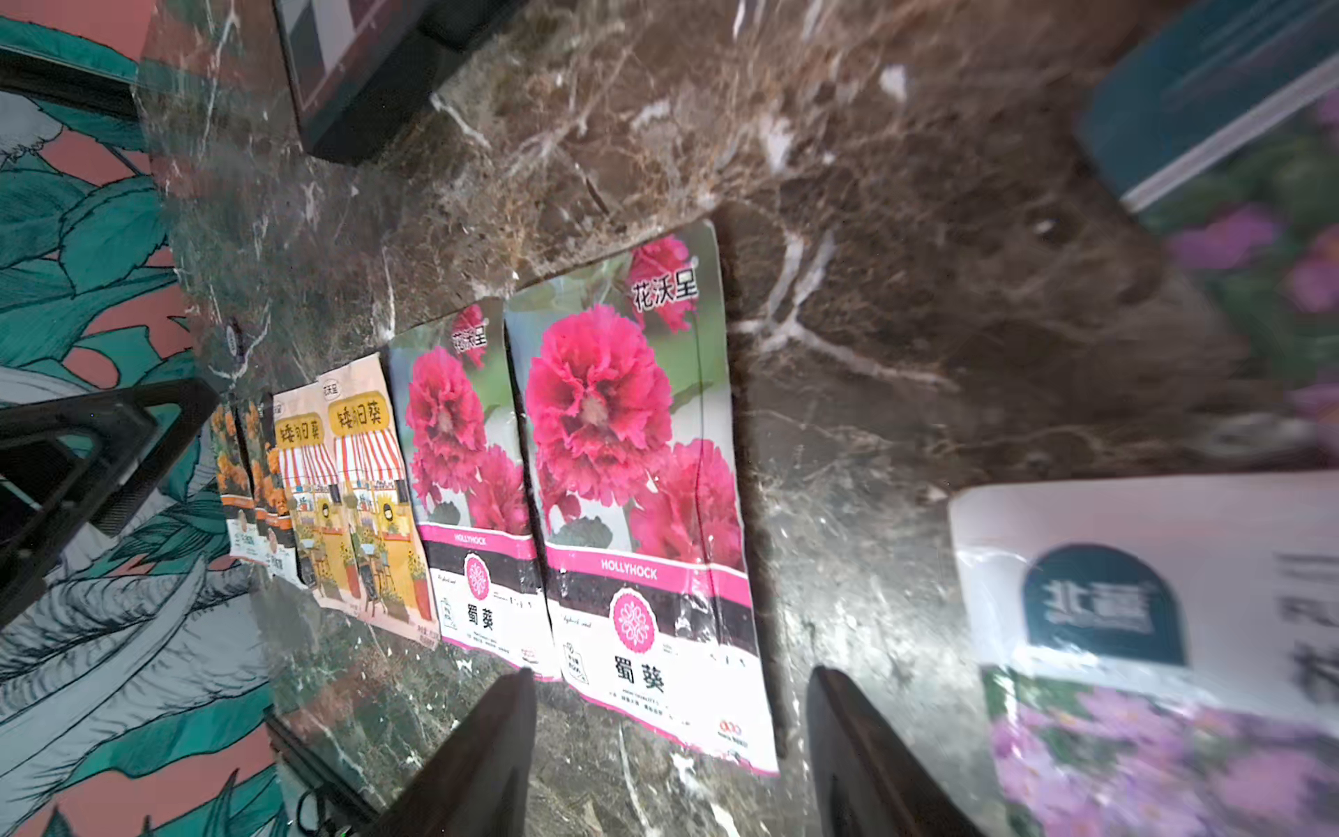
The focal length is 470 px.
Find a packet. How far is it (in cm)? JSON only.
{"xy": [616, 333], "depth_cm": 17.2}
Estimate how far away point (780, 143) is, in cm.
13.2
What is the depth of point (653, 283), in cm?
16.0
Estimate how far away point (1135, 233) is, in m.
0.094
